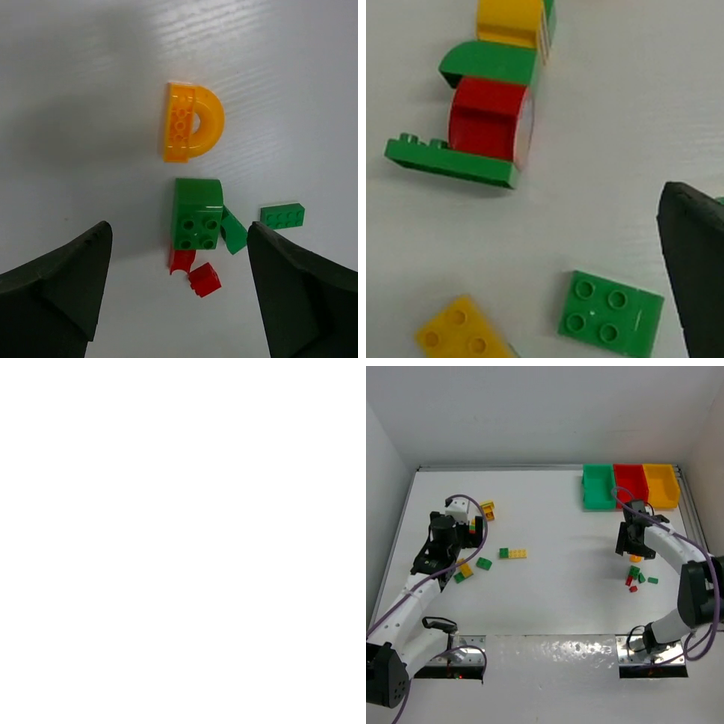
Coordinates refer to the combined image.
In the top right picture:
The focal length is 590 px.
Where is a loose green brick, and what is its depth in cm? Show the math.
Pixel: (612, 313)
Edges: (566, 302), (656, 329)
Size in pixels = √((656 − 566)² + (329 − 302)²) = 94 px
Physical size ≈ 4.6 cm
Depth = focal length × physical size ÷ size in pixels = 590 × 4.6 ÷ 94 = 28.9 cm
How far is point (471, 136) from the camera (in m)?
0.28
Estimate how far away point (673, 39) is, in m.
0.33
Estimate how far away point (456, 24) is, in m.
0.35
